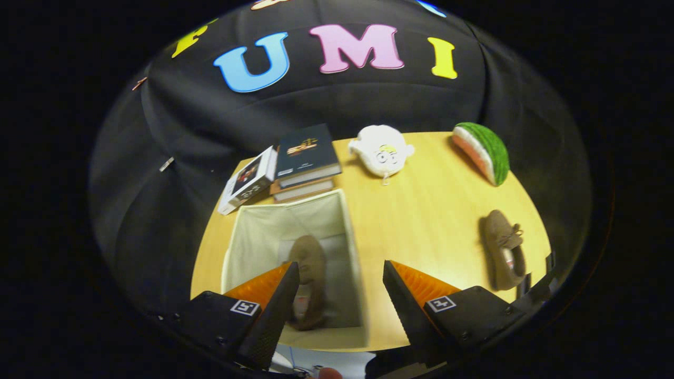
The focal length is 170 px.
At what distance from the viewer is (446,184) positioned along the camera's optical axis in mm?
456

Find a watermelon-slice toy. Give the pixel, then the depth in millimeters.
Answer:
(484, 152), 388 millimeters

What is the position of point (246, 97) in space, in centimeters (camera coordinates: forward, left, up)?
(53.5, 40.1, 48.1)

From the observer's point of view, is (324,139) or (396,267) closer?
(396,267)

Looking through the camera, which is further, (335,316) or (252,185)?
(252,185)

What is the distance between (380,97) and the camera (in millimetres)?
633

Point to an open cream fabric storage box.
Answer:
[337, 210]

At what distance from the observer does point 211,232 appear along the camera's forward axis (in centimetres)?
48.8

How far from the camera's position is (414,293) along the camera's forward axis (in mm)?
85

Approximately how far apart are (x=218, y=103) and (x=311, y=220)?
73.8 cm

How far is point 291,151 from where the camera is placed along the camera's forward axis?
0.487 m

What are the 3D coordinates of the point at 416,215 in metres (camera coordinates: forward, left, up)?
(0.405, -0.189, -0.056)

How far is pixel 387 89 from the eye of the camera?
0.601 m

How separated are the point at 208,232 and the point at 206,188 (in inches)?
21.31

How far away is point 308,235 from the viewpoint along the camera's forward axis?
1.246 ft

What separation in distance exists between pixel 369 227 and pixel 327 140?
31.2 cm

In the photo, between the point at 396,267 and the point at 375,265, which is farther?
the point at 375,265

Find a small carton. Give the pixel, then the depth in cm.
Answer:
[248, 181], 48.8 cm

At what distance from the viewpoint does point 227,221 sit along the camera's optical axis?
20.29 inches

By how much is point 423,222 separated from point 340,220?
21.0cm

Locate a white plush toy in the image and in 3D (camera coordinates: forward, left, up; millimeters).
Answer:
(383, 150), at (452, -117, 144)
